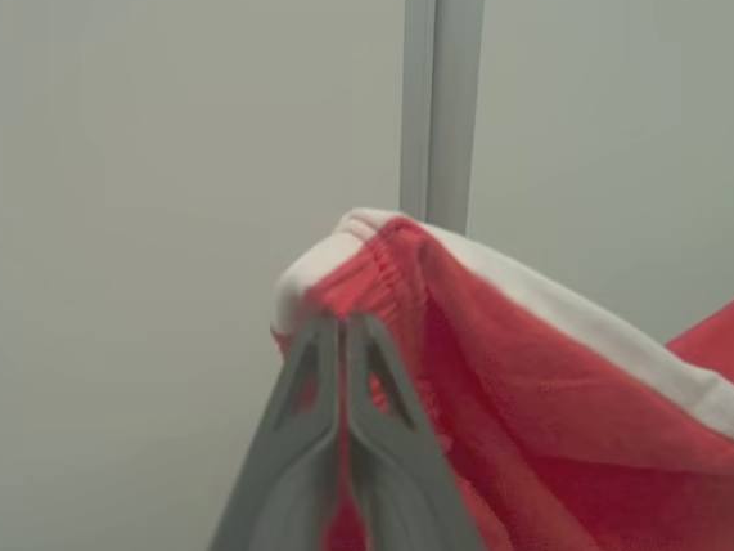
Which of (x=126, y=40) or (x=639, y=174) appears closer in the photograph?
(x=126, y=40)

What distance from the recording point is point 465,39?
458 mm

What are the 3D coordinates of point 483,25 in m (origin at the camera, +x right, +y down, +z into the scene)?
(0.086, -0.184, 0.458)

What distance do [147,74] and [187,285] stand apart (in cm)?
13.1

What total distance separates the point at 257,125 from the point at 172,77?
60mm

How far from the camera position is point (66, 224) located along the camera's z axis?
34.5 centimetres

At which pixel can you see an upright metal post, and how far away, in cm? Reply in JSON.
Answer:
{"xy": [446, 1], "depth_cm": 44.0}

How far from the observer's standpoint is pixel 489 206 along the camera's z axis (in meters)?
0.525

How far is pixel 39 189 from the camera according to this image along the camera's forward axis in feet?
1.087

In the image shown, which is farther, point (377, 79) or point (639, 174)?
point (639, 174)

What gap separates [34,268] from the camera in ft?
1.127

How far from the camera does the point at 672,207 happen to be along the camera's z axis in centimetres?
63.9

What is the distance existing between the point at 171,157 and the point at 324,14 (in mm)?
132

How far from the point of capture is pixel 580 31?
0.500m

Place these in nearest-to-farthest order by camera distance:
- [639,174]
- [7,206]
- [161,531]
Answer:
[7,206]
[161,531]
[639,174]

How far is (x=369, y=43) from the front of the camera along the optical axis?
414 millimetres

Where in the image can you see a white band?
(622, 343)

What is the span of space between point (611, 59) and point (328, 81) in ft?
0.870

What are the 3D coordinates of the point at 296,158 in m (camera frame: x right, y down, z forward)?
(-0.046, -0.076, 0.413)
